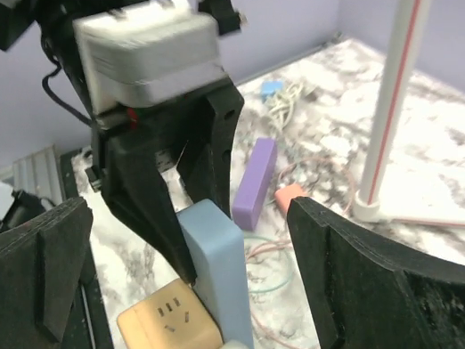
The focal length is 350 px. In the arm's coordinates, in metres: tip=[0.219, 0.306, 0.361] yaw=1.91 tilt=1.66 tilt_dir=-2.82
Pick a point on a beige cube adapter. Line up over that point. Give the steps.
Beige cube adapter: pixel (168, 330)
Going straight down, the gripper lands at: (223, 306)
Error right in the image ~ -0.040 m
Error up in the image ~ -0.005 m
Image right, in the arm's axes = (cos(yaw), sin(yaw)) = (cos(1.91), sin(1.91)) = (-0.333, 0.943)
Image up, in the arm's axes = (-sin(yaw), cos(yaw)) = (-0.943, -0.333)
Move = error right * image right + error up * image up = -0.040 * (-0.333, 0.943) + (-0.005) * (-0.943, -0.333) = (0.018, -0.036) m
New position = tip + move = (0.219, 0.306) + (0.018, -0.036) = (0.237, 0.270) m
Distance to move = sqrt(0.018**2 + (-0.036)**2) = 0.040 m
Lined up before the move (within 0.02 m)? 0.040 >= 0.02, so no
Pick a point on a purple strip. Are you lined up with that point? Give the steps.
Purple strip: pixel (251, 193)
Going straight down, the gripper lands at: (223, 306)
Error right in the image ~ 0.029 m
Error up in the image ~ 0.240 m
Image right, in the arm's axes = (cos(yaw), sin(yaw)) = (cos(1.91), sin(1.91)) = (-0.333, 0.943)
Image up, in the arm's axes = (-sin(yaw), cos(yaw)) = (-0.943, -0.333)
Move = error right * image right + error up * image up = 0.029 * (-0.333, 0.943) + 0.240 * (-0.943, -0.333) = (-0.236, -0.053) m
New position = tip + move = (0.219, 0.306) + (-0.236, -0.053) = (-0.017, 0.253) m
Distance to move = sqrt((-0.236)**2 + (-0.053)**2) = 0.242 m
Lined up (within 0.02 m)? 0.242 >= 0.02, so no
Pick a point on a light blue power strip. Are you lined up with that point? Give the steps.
Light blue power strip: pixel (214, 238)
Going straight down, the gripper lands at: (223, 306)
Error right in the image ~ 0.003 m
Error up in the image ~ 0.020 m
Image right, in the arm's axes = (cos(yaw), sin(yaw)) = (cos(1.91), sin(1.91)) = (-0.333, 0.943)
Image up, in the arm's axes = (-sin(yaw), cos(yaw)) = (-0.943, -0.333)
Move = error right * image right + error up * image up = 0.003 * (-0.333, 0.943) + 0.020 * (-0.943, -0.333) = (-0.020, -0.004) m
New position = tip + move = (0.219, 0.306) + (-0.020, -0.004) = (0.199, 0.302) m
Distance to move = sqrt((-0.020)**2 + (-0.004)**2) = 0.02040 m
Lined up (within 0.02 m)? 0.02040 >= 0.02, so no
